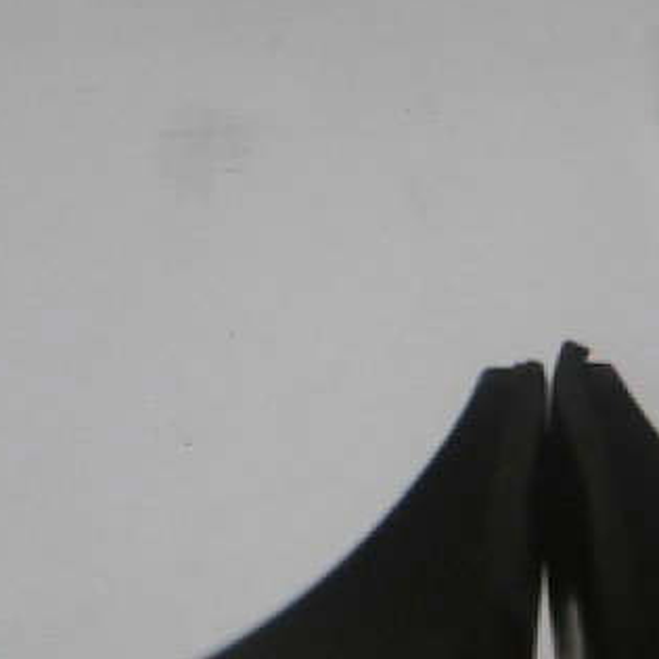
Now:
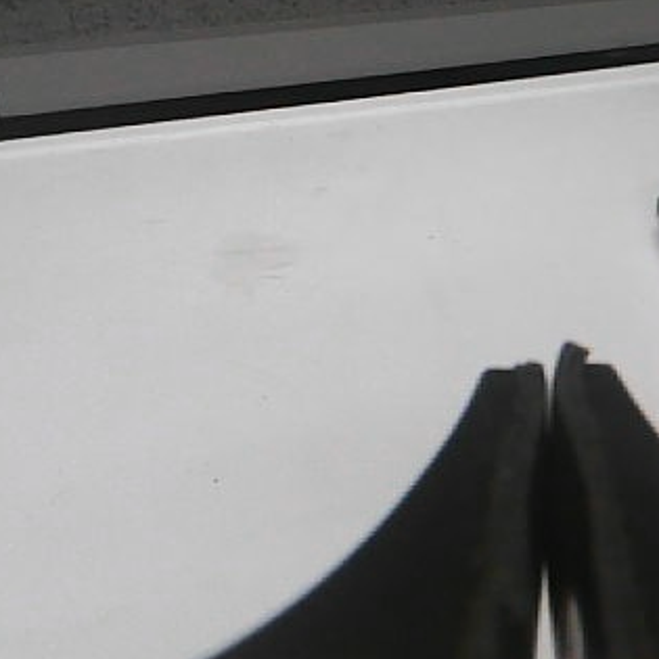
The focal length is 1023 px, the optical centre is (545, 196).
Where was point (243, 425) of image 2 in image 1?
[211, 374]
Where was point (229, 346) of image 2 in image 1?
[187, 267]
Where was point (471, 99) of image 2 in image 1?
out of view
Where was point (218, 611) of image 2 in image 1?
[202, 602]
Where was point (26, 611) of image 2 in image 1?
[7, 606]
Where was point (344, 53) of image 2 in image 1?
out of view
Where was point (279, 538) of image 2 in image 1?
[258, 515]
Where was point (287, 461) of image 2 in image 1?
[261, 419]
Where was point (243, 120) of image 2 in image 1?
out of view
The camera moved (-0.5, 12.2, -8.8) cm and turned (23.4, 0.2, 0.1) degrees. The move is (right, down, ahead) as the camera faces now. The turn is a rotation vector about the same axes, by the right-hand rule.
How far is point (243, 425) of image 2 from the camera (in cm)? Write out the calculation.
Same point in image 1: (211, 374)
Lens distortion: small
Corrected for the turn = (211, 374) rotated by (-23.4, -0.2, -0.1) degrees = (148, 869)
Disparity in y = 869 - 425 = 444 px
Pixels from centre = 869 - 196 = 673 px
Depth = (focal length · move down - pixels from centre · move ahead) / disparity = (1023 · 12.2 - 673 · (-8.8)) / 444 = (12480.6 - (-5922.4)) / 444 = 18403 / 444 = 41.4 cm
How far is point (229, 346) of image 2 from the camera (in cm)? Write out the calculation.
Same point in image 1: (187, 267)
Lens distortion: small
Corrected for the turn = (187, 267) rotated by (-23.4, -0.2, -0.1) degrees = (139, 727)
Disparity in y = 727 - 346 = 381 px
Pixels from centre = 727 - 196 = 531 px
Depth = (focal length · move down - pixels from centre · move ahead) / disparity = (1023 · 12.2 - 531 · (-8.8)) / 381 = (12480.6 - (-4672.8)) / 381 = 17153.4 / 381 = 45.0 cm
